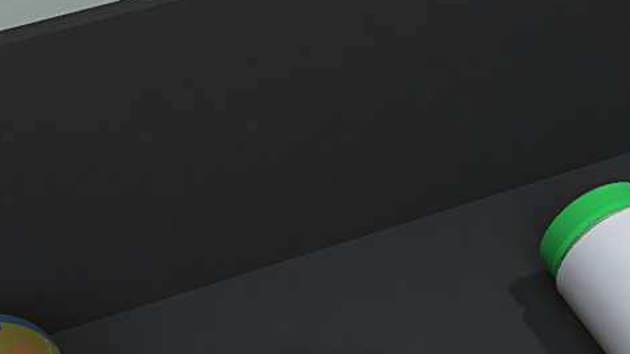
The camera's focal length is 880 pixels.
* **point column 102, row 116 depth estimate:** 14 in
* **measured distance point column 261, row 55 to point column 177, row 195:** 3 in
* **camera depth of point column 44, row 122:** 14 in
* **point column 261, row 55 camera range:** 14 in
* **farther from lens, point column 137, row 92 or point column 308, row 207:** Point column 308, row 207
